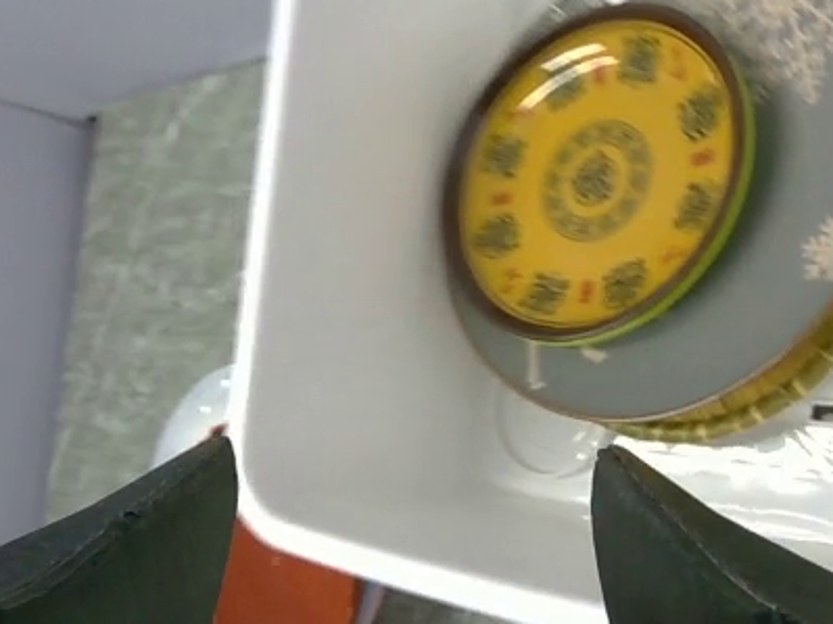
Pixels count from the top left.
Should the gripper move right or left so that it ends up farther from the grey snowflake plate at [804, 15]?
Left
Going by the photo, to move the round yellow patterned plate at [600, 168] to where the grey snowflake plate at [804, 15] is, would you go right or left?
Right
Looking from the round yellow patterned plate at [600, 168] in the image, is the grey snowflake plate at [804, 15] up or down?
Up
